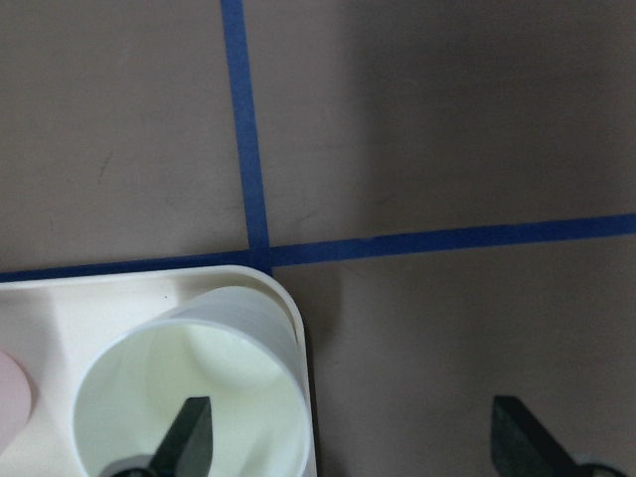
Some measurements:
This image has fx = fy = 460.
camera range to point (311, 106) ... 21.2 cm
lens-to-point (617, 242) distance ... 22.0 cm
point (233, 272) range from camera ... 21.9 cm
